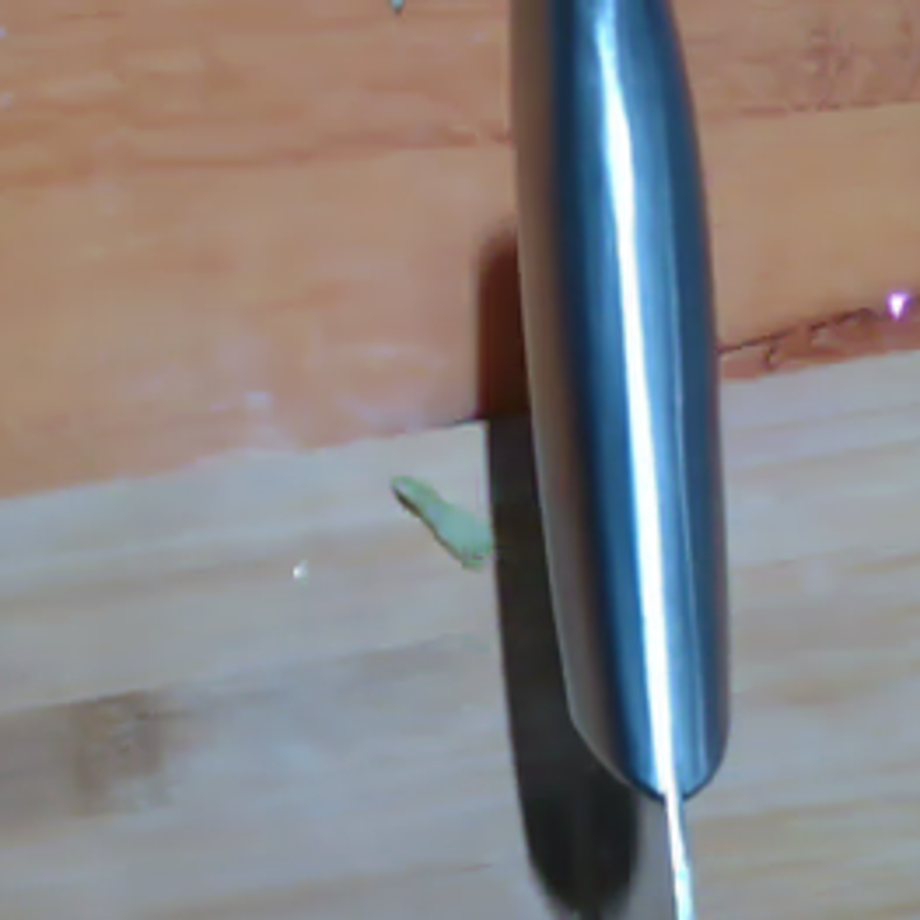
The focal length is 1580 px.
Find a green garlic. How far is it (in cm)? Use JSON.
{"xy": [442, 526], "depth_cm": 21.5}
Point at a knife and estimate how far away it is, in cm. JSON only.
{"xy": [620, 418], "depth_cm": 17.0}
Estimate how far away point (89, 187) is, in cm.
24.6
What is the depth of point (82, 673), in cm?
20.9
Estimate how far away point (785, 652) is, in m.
0.215
